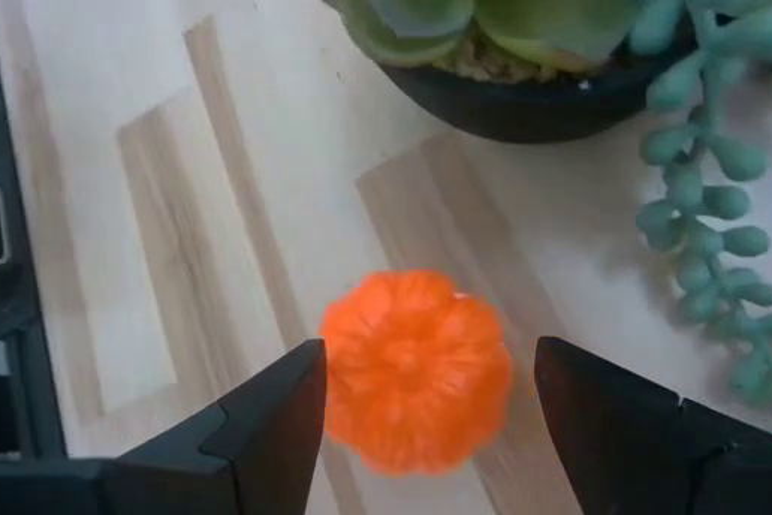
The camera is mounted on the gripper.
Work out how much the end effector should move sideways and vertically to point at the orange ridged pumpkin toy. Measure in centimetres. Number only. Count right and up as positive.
[-0.3, -0.4]
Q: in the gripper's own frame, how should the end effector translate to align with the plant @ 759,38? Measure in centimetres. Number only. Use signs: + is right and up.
[5.0, 6.4]
